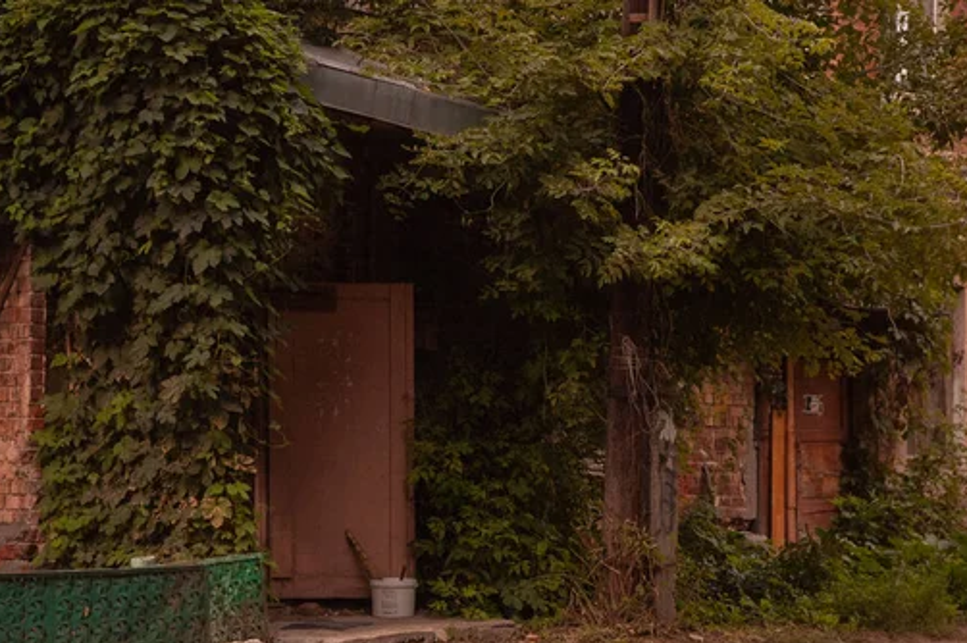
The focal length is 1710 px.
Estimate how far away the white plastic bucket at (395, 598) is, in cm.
1179.7
